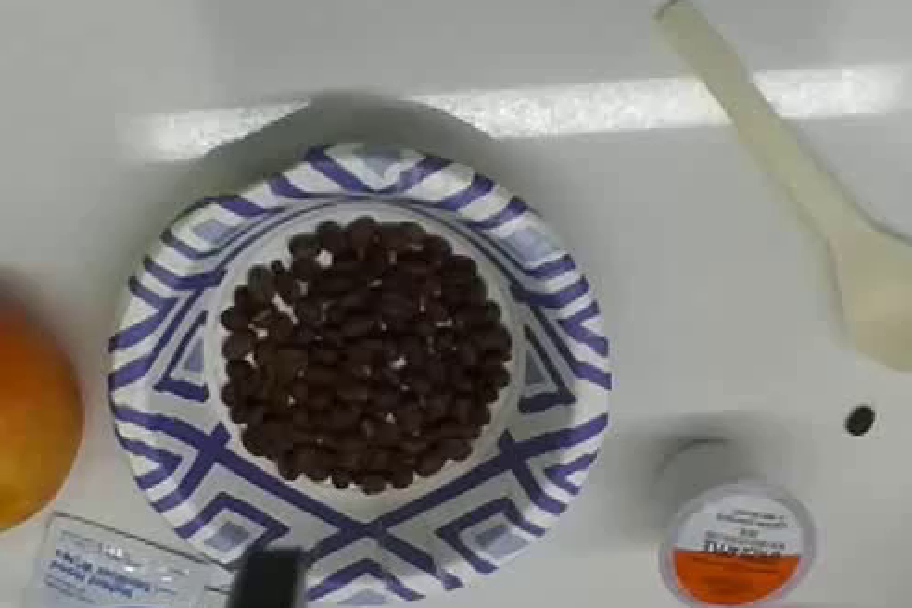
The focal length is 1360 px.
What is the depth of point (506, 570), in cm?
48.6
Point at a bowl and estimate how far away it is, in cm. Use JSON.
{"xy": [557, 353], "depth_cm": 41.9}
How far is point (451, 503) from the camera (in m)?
0.456
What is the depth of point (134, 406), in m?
0.411
